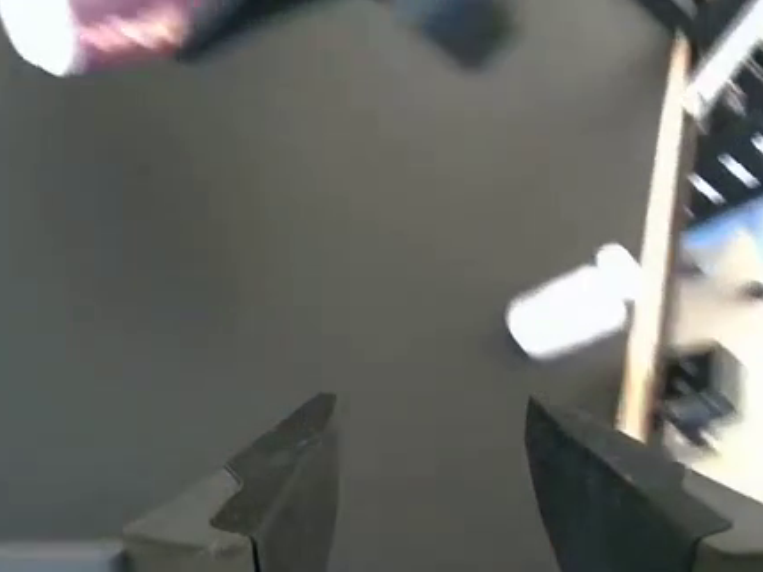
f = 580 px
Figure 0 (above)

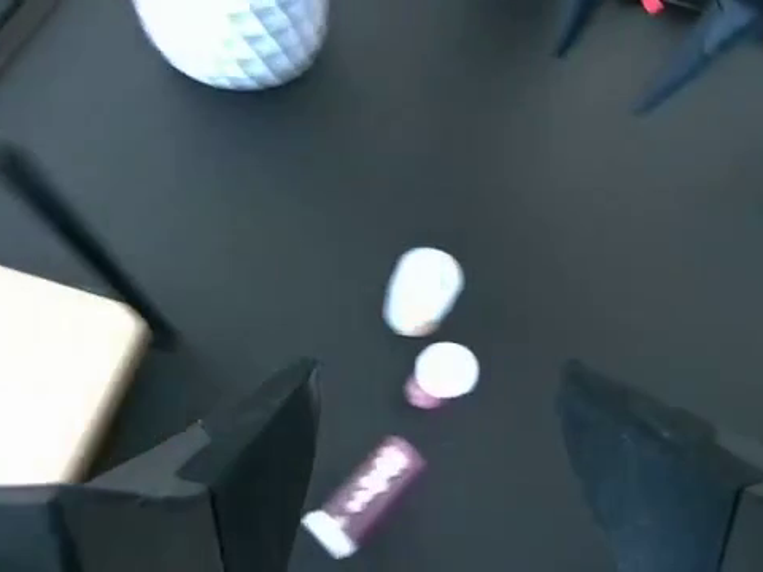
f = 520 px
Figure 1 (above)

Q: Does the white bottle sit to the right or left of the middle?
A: left
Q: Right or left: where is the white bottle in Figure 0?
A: right
